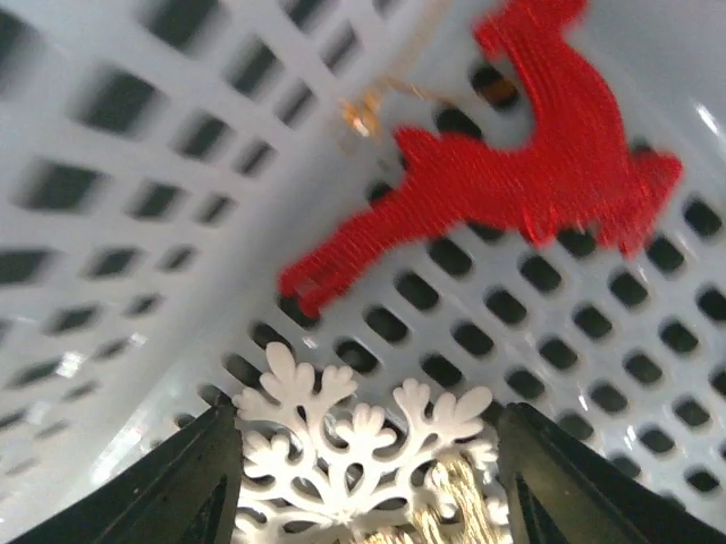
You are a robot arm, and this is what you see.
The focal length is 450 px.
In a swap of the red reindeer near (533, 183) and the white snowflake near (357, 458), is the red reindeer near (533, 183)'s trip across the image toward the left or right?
Left
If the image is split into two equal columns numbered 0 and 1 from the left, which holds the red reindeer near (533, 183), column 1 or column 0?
Column 1
